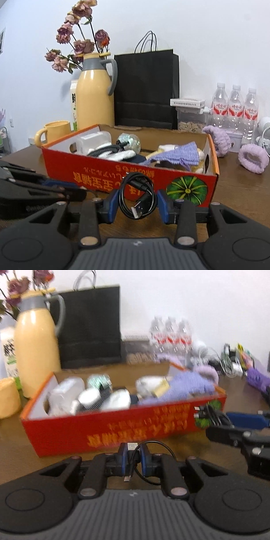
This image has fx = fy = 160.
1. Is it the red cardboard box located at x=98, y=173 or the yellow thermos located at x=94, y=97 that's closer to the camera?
The red cardboard box
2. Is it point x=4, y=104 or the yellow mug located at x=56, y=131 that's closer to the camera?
The yellow mug located at x=56, y=131
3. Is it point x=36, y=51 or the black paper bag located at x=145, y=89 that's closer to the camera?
The black paper bag located at x=145, y=89
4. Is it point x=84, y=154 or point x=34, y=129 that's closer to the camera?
Point x=84, y=154
